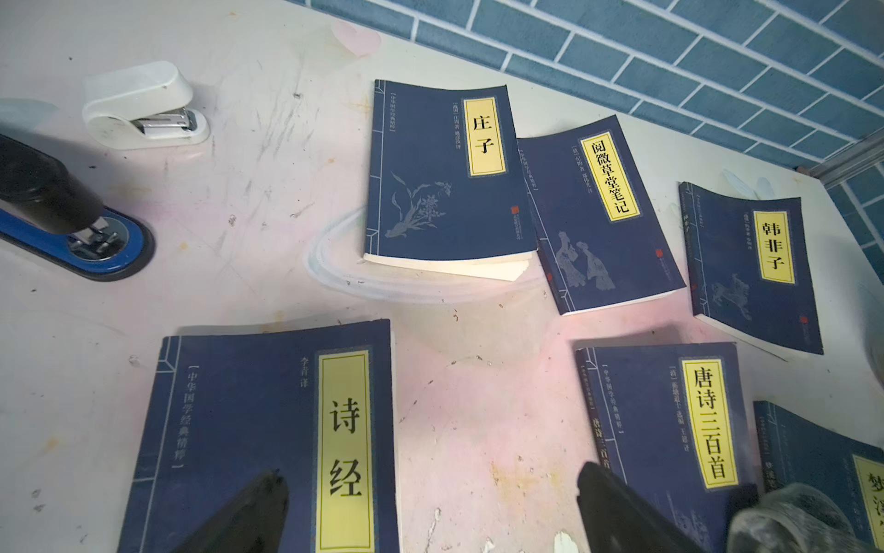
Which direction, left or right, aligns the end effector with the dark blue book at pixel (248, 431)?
Left, judging by the image.
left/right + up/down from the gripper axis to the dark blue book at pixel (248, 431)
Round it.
Move the gripper 10 centimetres to the left and 5 centimetres down.
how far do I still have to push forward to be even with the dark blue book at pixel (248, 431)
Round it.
That'd be 5 centimetres.
